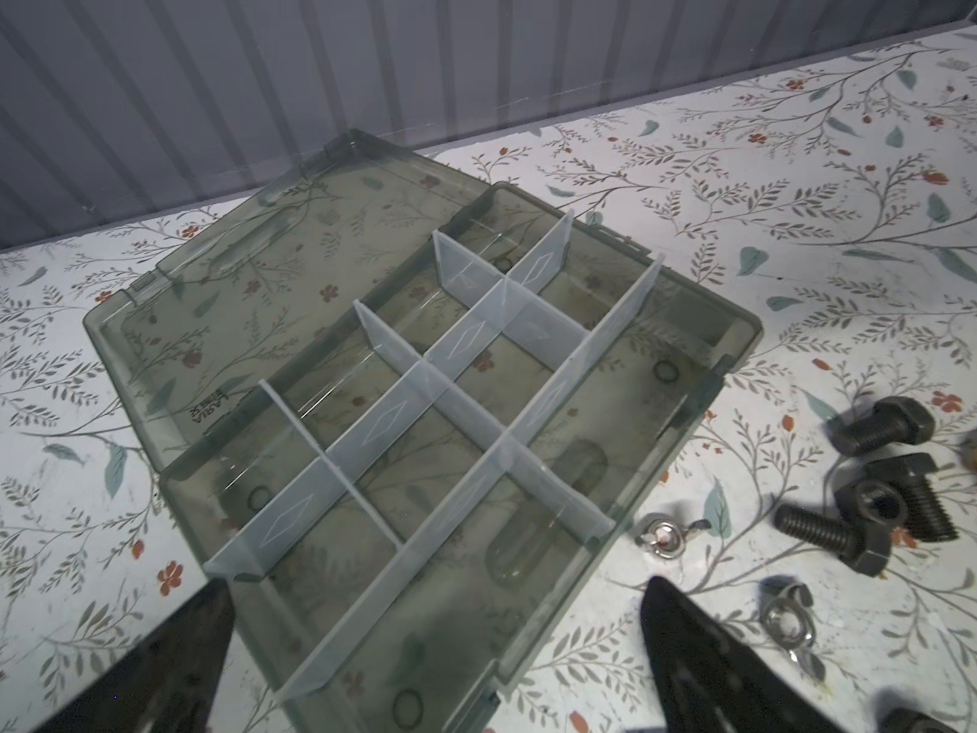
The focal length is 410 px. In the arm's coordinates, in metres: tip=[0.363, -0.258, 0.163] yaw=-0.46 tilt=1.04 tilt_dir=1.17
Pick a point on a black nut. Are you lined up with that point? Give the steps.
Black nut: pixel (869, 499)
Where the gripper would land if it went straight down: (461, 626)
Offset right in the picture ~ 0.222 m
Offset up in the picture ~ 0.054 m
Picture right, in the arm's axes = (cos(yaw), sin(yaw)) = (cos(-0.46), sin(-0.46)) = (0.896, -0.444)
Picture up, in the arm's axes = (-sin(yaw), cos(yaw)) = (0.444, 0.896)
Move = offset right * picture right + offset up * picture up = 0.222 * (0.896, -0.444) + 0.054 * (0.444, 0.896) = (0.223, -0.050) m
Target = tip + move = (0.363, -0.258) + (0.223, -0.050) = (0.586, -0.308) m
Length of the move = sqrt(0.223**2 + (-0.050)**2) = 0.229 m
Lined up (within 0.02 m)? 0.229 >= 0.02, so no
